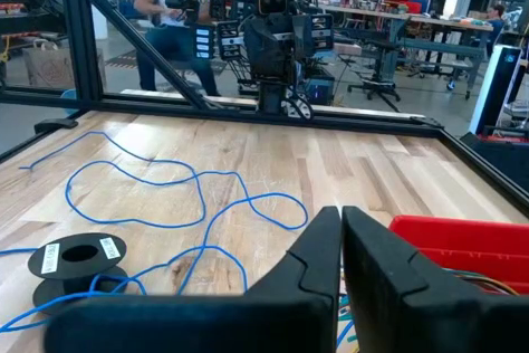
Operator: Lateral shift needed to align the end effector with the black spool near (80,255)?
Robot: Left 20.2 centimetres
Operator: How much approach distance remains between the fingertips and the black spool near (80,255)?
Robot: About 16.4 centimetres
